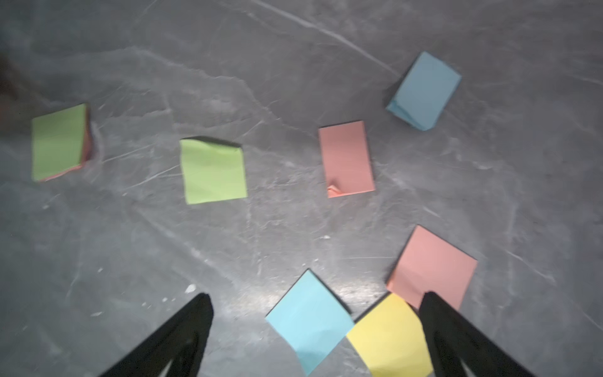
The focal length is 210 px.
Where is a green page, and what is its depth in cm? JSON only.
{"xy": [212, 165], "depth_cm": 25.6}
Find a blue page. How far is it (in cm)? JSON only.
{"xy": [311, 319], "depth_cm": 24.9}
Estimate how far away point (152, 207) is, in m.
0.262
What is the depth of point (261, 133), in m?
0.253
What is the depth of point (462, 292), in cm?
23.4
